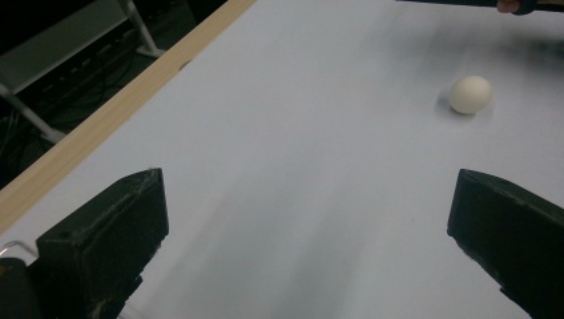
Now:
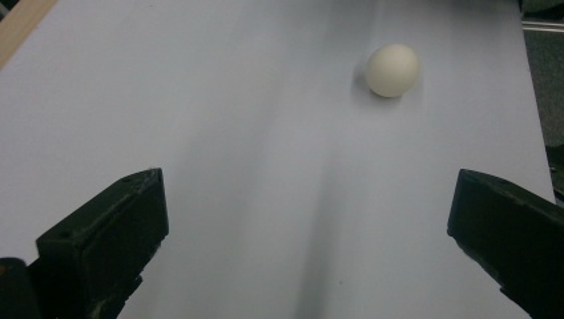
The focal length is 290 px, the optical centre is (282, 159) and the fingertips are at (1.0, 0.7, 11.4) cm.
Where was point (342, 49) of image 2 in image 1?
[431, 80]
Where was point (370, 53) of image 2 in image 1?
[453, 82]
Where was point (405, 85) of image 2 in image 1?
[478, 105]
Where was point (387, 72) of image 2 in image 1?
[465, 95]
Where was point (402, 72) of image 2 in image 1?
[477, 95]
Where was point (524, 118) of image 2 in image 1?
out of view
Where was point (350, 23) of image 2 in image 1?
[440, 63]
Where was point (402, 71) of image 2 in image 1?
[477, 94]
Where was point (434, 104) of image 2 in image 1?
[500, 124]
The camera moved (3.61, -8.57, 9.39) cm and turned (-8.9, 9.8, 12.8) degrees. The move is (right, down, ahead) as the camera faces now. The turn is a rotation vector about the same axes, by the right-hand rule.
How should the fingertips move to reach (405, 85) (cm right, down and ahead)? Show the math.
Match in image 1: (478, 105)
Lens distortion: small
Without the rotation = (478, 105) rotated by (8.9, -9.8, -12.8) degrees = (400, 28)
Disparity in y = 28 - 85 = -57 px
Pixels from centre = 28 - 159 = -131 px
Depth = (focal length * move down - pixels from centre * move ahead) / disparity = (290 * (-8.57) - (-131) * 9.39) / (-57) = (-2485.3 - (-1230.09)) / (-57) = -1255.21 / (-57) = 22.0 cm
Right of the camera = (x - centre x) * depth / focal length = (405 - 282) * 22.0 / 290 = 9.3 cm
Down from the camera = (y - centre y) * depth / focal length = (85 - 159) * 22.0 / 290 = -5.6 cm
From the fingertips = (right, down, depth) - fingertips = (9.3, -5.6, 22.0) - (1.0, 0.7, 11.4) = (8.3, -6.3, 10.6) cm
Would closing now pinch that exact spot? no
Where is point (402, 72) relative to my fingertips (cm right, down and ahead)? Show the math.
Match in image 1: (477, 95)
Lens distortion: small
Without the rotation = (477, 95) rotated by (8.9, -9.8, -12.8) degrees = (398, 18)
Disparity in y = 18 - 72 = -54 px
Pixels from centre = 18 - 159 = -141 px
Depth = (focal length * move down - pixels from centre * move ahead) / disparity = (290 * (-8.57) - (-141) * 9.39) / (-54) = (-2485.3 - (-1323.99)) / (-54) = -1161.31 / (-54) = 21.5 cm
Right of the camera = (x - centre x) * depth / focal length = (402 - 282) * 21.5 / 290 = 8.9 cm
Down from the camera = (y - centre y) * depth / focal length = (72 - 159) * 21.5 / 290 = -6.5 cm
From the fingertips = (right, down, depth) - fingertips = (8.9, -6.5, 21.5) - (1.0, 0.7, 11.4) = (7.9, -7.2, 10.1) cm
Would closing now pinch that exact spot? no
